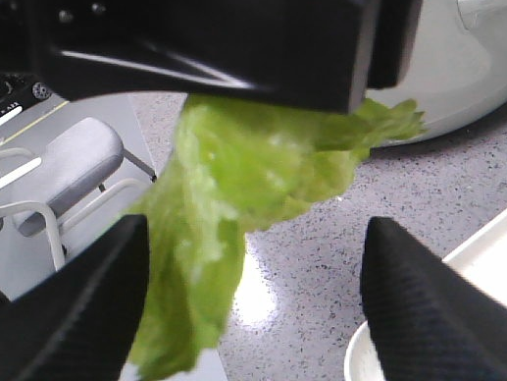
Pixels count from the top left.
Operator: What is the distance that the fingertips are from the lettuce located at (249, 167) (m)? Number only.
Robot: 0.031
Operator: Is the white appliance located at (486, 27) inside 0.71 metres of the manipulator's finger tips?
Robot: Yes.
